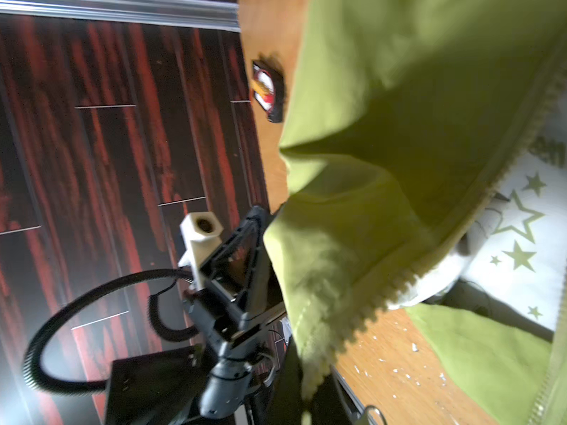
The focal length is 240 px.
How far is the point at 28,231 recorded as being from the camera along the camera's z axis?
56.1 cm

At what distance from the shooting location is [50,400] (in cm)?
59.3

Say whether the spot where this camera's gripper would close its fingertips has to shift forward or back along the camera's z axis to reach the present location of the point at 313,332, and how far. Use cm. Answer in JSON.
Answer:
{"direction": "back", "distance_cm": 1.7}

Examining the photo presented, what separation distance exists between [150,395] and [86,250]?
0.530 meters

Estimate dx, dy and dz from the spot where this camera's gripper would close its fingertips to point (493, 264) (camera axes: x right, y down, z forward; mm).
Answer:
(119, -21, 37)

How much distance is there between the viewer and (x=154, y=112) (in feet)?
2.018

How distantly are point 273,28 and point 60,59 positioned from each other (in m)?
0.499

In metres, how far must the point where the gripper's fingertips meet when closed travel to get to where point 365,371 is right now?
0.281

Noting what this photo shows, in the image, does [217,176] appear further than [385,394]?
Yes

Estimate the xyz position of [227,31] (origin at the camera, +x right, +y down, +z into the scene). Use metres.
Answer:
(-0.148, -0.460, 0.653)

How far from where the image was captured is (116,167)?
0.599 meters

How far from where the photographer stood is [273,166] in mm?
531

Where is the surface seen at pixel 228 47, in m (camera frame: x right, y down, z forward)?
(-0.148, -0.420, 0.656)

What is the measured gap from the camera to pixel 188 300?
20.7 cm

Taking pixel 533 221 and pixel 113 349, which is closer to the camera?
pixel 533 221

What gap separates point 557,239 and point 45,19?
0.866 m

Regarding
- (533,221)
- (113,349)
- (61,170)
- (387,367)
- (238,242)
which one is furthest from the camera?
(113,349)

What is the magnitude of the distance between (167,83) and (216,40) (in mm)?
172

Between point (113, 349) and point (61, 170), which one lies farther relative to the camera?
point (113, 349)

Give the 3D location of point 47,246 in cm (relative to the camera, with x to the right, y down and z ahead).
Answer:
(-51.8, 7.0, 57.2)

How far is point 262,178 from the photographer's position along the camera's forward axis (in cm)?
71.0

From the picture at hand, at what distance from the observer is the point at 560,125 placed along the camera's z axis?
0.091 metres

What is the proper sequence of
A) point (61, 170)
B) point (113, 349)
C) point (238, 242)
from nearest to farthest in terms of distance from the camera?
1. point (238, 242)
2. point (61, 170)
3. point (113, 349)

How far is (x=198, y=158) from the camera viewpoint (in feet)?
2.143

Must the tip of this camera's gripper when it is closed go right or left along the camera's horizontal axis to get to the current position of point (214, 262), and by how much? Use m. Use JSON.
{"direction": "left", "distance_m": 0.064}

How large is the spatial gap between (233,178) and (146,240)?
262 mm

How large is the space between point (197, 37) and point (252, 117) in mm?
224
